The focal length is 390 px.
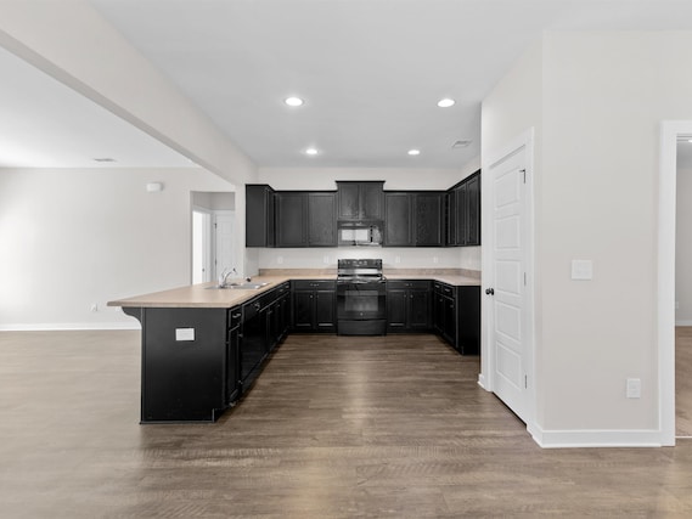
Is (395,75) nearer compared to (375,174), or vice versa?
(395,75)

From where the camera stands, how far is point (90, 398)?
343cm

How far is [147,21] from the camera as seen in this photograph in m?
2.38

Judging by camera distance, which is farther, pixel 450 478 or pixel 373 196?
pixel 373 196

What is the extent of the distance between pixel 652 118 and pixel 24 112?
17.8ft

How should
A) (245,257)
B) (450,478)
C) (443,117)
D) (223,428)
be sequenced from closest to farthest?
(450,478)
(223,428)
(443,117)
(245,257)

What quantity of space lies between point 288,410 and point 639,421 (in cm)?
244

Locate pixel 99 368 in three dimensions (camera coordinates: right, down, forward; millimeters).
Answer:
(-2724, 1207, 4299)

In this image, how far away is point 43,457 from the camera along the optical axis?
2435mm

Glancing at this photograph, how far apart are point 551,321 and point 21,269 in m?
7.67

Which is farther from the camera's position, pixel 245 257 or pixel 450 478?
pixel 245 257

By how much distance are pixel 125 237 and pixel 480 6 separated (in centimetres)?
626

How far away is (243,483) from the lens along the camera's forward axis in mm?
2136

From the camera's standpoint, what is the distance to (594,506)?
1.91 m

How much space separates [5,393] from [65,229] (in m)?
3.68

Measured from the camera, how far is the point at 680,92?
2.50 m

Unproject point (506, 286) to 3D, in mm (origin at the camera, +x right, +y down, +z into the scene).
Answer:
(1305, 217, 3150)

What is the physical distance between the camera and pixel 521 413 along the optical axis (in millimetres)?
2887

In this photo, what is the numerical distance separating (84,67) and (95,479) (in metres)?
2.32

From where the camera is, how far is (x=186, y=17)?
235 centimetres

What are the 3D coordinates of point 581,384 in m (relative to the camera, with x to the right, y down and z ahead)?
(1.53, 0.81, 2.52)

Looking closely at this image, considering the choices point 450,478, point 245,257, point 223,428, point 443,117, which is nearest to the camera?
point 450,478

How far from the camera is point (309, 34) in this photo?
100 inches
